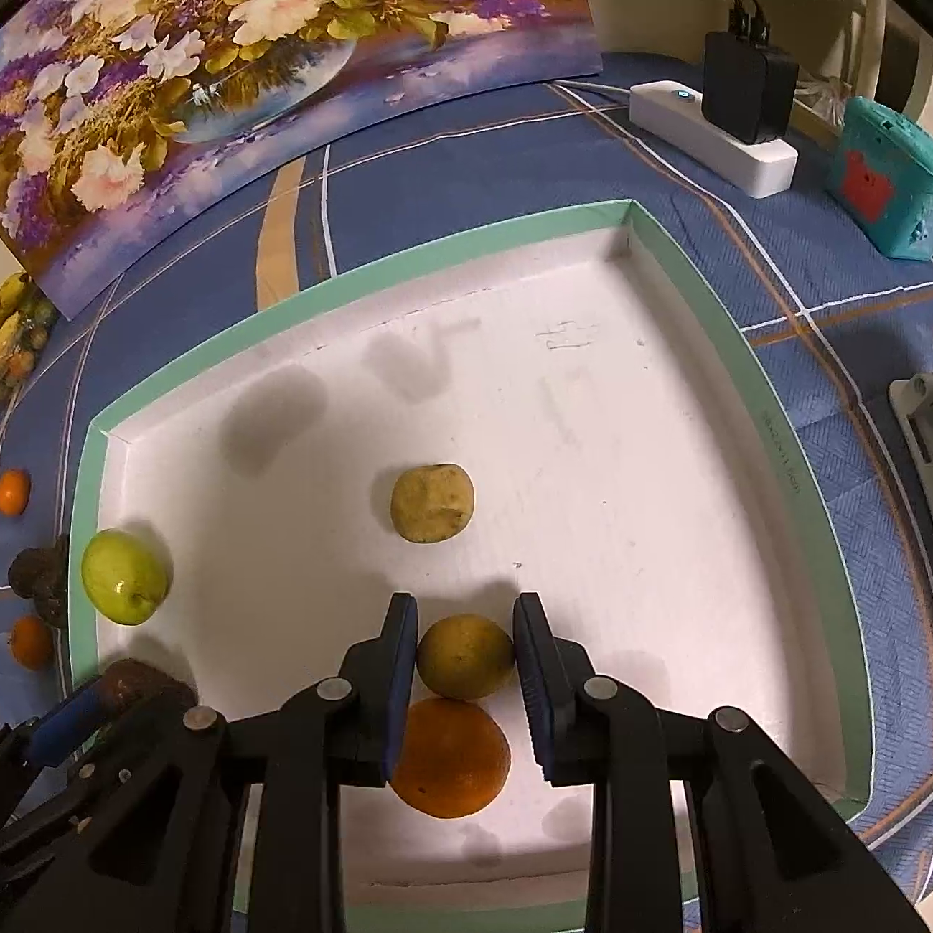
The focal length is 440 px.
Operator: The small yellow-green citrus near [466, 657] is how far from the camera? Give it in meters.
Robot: It's about 0.108 meters away.
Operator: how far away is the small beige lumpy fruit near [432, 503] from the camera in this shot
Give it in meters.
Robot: Close to 0.125 meters.
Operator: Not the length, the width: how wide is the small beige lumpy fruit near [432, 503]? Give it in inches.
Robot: I'd say 1.0 inches.
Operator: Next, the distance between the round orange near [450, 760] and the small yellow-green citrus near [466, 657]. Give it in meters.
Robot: Around 0.027 meters, point to point.
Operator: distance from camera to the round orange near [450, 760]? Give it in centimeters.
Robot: Looks like 9.4 centimeters.
